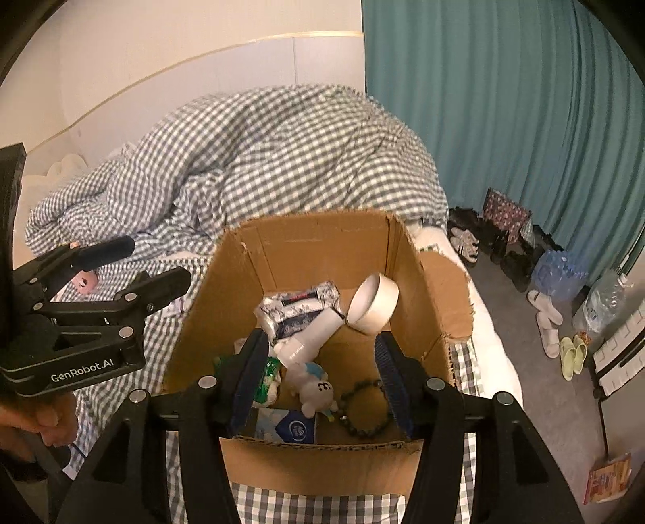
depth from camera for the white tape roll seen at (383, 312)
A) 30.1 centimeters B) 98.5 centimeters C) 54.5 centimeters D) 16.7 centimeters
A)
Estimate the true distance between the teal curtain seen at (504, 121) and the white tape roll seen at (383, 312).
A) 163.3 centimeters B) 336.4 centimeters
A)
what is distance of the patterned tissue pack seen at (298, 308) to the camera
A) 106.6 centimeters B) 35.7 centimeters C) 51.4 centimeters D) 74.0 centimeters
B)
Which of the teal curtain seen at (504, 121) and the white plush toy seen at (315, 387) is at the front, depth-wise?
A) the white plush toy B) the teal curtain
A)
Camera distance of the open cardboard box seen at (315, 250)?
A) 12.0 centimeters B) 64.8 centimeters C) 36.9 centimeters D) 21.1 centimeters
C)
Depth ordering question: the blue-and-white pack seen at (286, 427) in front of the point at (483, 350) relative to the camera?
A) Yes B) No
A)
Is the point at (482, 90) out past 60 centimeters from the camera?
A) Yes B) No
A)
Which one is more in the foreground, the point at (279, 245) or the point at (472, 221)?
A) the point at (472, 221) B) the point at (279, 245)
B)
